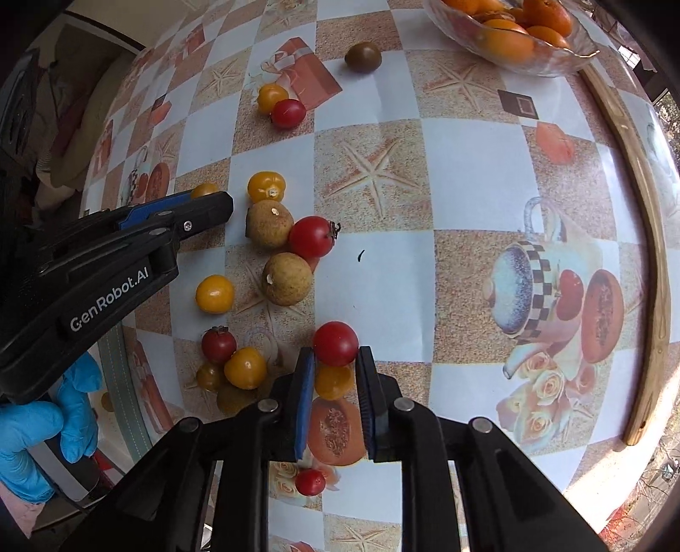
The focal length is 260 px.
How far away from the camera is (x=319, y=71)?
0.439 feet

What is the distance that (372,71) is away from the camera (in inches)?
4.84

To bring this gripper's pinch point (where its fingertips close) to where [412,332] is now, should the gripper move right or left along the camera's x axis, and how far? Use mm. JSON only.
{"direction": "right", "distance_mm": 38}

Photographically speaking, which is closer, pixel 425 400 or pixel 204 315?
pixel 425 400

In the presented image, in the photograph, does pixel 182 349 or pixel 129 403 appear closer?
pixel 182 349

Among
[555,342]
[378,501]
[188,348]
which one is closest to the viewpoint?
[555,342]

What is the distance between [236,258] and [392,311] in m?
0.099

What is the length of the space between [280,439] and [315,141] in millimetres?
150

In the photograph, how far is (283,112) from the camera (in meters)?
0.126

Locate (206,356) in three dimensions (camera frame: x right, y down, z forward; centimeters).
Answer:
(-7.9, 4.2, 14.5)

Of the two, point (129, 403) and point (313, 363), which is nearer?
point (313, 363)

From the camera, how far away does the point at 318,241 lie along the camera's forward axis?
0.121 meters

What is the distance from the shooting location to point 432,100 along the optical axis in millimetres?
114

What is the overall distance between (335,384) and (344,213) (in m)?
0.089

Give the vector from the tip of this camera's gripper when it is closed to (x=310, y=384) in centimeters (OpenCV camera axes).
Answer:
(-1.0, 0.1, -3.1)

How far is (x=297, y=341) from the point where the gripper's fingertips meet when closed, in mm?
28

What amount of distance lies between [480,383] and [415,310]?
0.175ft

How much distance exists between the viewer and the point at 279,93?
12.7cm

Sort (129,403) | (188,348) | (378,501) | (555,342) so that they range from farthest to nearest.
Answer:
(129,403), (188,348), (378,501), (555,342)

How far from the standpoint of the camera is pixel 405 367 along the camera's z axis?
0.416ft

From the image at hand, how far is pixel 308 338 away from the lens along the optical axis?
0.143 metres

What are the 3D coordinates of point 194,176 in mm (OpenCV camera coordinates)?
(-109, -88, 169)

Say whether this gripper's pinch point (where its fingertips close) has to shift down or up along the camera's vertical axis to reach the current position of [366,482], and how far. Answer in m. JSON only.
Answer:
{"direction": "down", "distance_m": 0.088}

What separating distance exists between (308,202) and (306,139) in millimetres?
43

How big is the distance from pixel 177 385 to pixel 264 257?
0.460 feet

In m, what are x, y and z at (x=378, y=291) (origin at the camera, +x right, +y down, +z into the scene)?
(0.022, 0.001, 0.130)

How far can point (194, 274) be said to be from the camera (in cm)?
16.9
